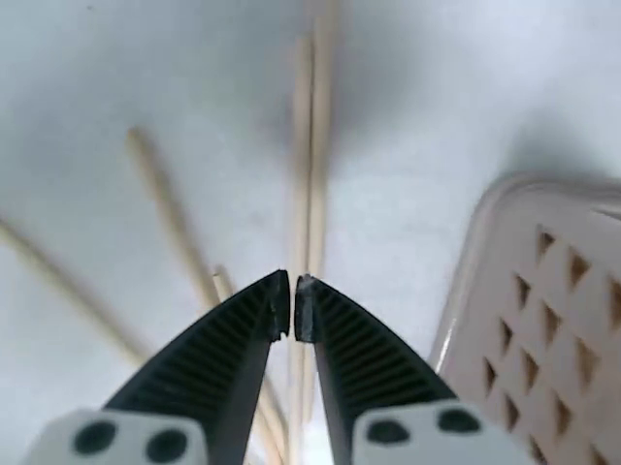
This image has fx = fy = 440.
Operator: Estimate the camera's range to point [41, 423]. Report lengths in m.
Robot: 0.191 m.
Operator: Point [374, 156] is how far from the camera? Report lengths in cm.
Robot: 15.5 cm.
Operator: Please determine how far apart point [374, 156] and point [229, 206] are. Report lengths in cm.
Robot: 5.5 cm.
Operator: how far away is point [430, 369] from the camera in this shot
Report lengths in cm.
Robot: 9.4 cm.
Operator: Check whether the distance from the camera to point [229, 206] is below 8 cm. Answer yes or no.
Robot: No.
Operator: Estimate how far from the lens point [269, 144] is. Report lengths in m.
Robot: 0.152 m.
